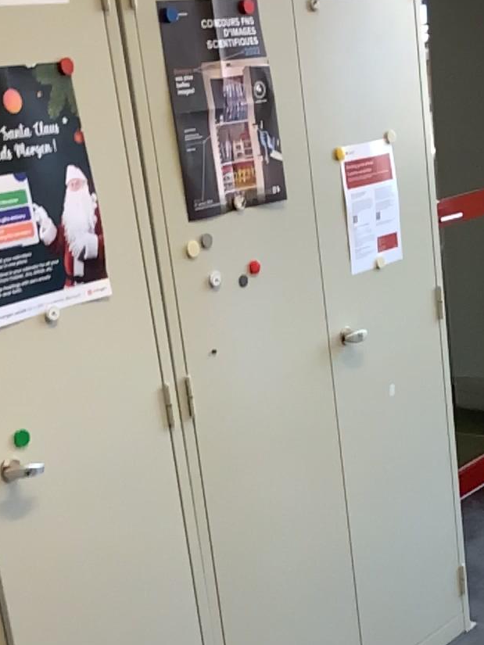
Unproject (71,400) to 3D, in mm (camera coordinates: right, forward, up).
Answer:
(-317, 2358, -147)

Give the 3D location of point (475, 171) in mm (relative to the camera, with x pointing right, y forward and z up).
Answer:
(913, 4846, 590)

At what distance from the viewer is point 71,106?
233 centimetres

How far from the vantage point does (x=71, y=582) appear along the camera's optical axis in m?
2.37

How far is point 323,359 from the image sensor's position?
296 centimetres

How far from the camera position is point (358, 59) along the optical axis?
118 inches

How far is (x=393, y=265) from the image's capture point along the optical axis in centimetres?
312

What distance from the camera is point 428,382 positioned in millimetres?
3246

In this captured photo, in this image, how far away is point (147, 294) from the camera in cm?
249

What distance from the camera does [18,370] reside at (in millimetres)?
2253

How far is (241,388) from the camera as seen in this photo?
274cm

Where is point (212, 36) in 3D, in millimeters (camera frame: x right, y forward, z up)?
(-58, 2609, 581)
